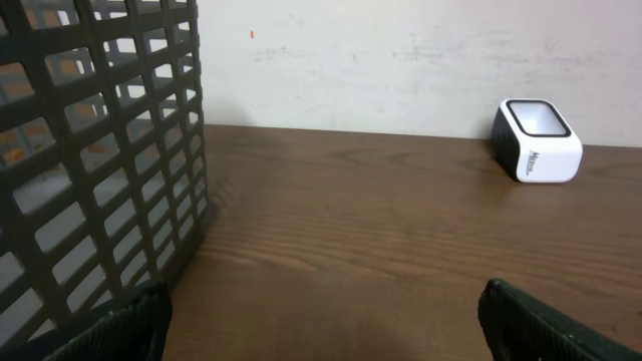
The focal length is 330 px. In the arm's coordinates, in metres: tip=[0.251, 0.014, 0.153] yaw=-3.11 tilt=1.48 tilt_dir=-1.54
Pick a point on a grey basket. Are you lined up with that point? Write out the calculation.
Grey basket: at (116, 126)
Where the gripper would land if it went straight down: below the picture
Gap right in the picture ≈ -0.117 m
Gap up in the picture ≈ 0.107 m
Picture right, in the arm's axes = (cos(yaw), sin(yaw)) = (cos(-3.11), sin(-3.11)) = (-1.000, -0.032)
Picture up, in the arm's axes = (-sin(yaw), cos(yaw)) = (0.032, -1.000)
Move = gap right · picture right + gap up · picture up = -0.117 · (-1.000, -0.032) + 0.107 · (0.032, -1.000) = (0.120, -0.103) m
New position = tip + move = (0.251, 0.014) + (0.120, -0.103) = (0.371, -0.089) m
Length of the move = √(0.120² + (-0.103)²) = 0.158 m
Lined up (within 0.02 m)? 0.158 ≥ 0.02, so no
